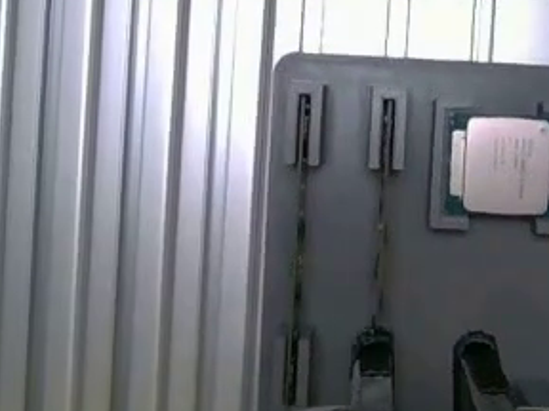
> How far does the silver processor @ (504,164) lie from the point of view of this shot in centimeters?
31.6
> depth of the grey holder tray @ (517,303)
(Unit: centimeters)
33.5
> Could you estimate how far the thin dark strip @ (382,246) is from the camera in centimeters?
33.6
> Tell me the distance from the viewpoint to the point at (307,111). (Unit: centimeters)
31.8
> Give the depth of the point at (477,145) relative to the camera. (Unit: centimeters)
31.7
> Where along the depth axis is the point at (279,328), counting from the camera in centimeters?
35.0
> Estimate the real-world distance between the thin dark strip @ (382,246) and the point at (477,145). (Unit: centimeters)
6.2
